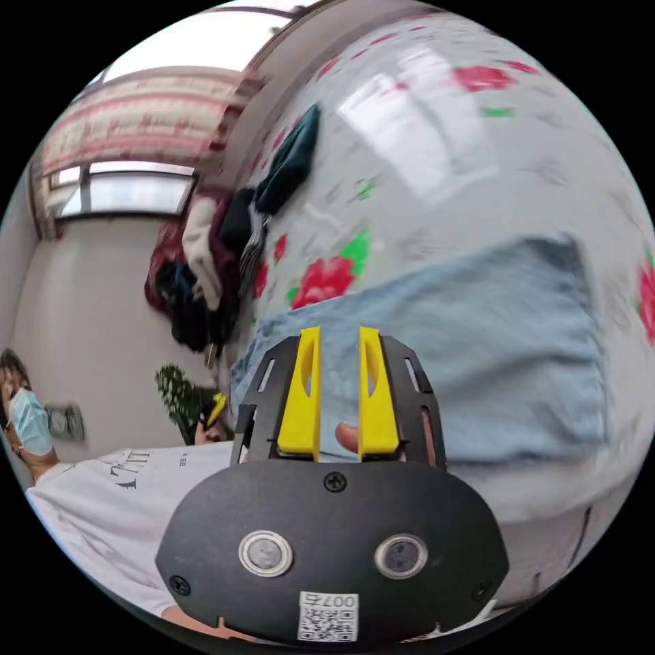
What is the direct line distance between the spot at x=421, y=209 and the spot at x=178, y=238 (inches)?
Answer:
My estimate is 60.7 in.
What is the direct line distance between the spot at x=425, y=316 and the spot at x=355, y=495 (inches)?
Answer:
My estimate is 6.4 in.
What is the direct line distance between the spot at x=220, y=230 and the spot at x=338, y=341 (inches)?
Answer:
My estimate is 20.7 in.
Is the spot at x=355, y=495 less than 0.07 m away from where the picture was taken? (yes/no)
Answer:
Yes
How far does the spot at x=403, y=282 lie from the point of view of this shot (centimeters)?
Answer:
Somewhere near 18.2 cm.
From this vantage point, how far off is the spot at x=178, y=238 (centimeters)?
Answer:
100.8 cm from the camera.
